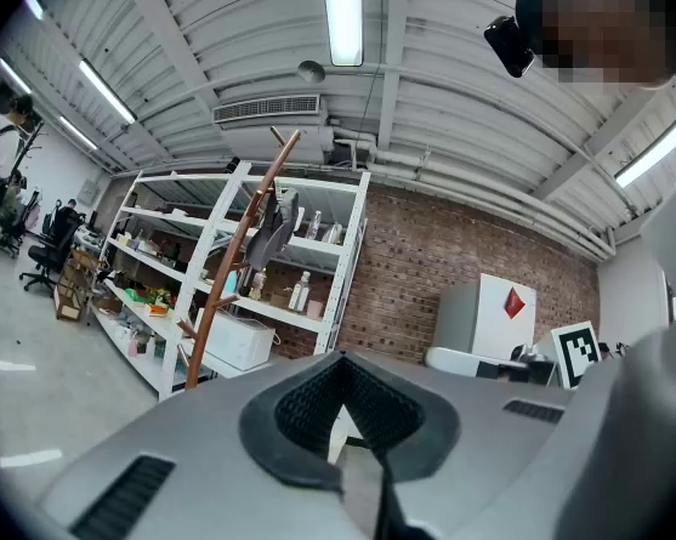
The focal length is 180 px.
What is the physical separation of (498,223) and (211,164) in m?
3.912

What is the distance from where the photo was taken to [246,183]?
1339 millimetres

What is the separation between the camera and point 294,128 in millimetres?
1444

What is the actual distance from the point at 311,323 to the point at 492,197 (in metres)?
2.062

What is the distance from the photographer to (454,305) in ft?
3.955

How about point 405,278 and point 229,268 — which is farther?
point 405,278

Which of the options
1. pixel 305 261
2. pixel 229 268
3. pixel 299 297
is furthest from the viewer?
pixel 305 261

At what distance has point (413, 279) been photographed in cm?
159.8

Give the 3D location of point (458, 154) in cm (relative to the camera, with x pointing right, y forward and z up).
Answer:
(126.5, 152.4, 121.1)

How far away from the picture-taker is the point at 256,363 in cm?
106.1

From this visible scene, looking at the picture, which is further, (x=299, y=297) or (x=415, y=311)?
(x=415, y=311)

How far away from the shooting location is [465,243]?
165.1 centimetres

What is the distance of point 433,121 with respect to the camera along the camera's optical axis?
1.301m

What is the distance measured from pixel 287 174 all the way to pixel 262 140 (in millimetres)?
470

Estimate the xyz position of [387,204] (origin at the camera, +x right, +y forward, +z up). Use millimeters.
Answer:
(511, 1783, 675)

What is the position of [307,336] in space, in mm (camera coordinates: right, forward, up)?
(-265, 1546, -586)

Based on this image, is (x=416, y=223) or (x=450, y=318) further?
(x=416, y=223)

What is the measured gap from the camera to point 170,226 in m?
1.611

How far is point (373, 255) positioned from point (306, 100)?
1514 millimetres

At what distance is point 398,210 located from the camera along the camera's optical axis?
176.4 cm

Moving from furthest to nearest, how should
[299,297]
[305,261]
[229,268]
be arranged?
[305,261] > [299,297] > [229,268]

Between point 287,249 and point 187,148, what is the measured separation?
10.344 ft

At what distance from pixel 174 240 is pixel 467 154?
11.970ft
